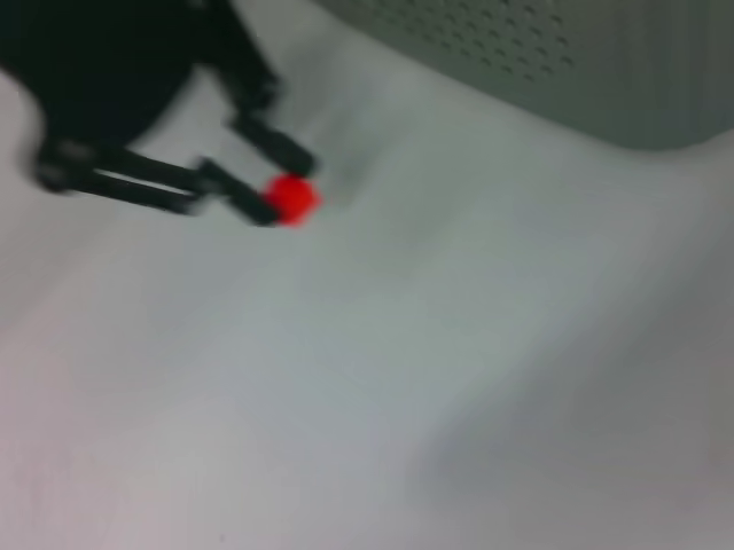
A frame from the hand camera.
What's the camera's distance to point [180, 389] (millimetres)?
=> Approx. 328 millimetres.
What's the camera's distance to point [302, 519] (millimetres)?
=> Approx. 280 millimetres.
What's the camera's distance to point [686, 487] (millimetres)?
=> Approx. 229 millimetres.
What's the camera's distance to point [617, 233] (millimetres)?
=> Approx. 269 millimetres.
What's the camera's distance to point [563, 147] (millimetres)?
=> Approx. 291 millimetres.
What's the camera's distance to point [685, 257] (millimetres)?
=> Approx. 255 millimetres.
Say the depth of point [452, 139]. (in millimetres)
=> Approx. 316 millimetres.
